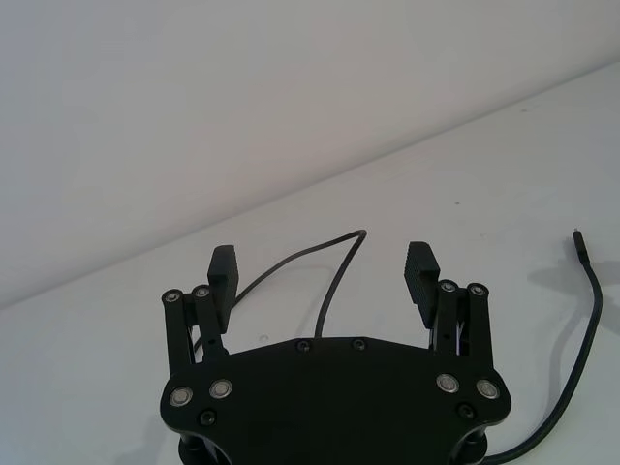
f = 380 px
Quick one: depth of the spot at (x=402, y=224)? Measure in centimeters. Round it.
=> approx. 42 cm
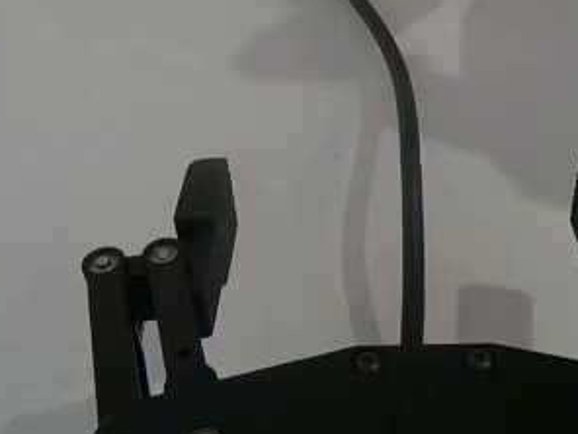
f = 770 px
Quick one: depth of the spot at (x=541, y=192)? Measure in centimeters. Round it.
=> approx. 21 cm
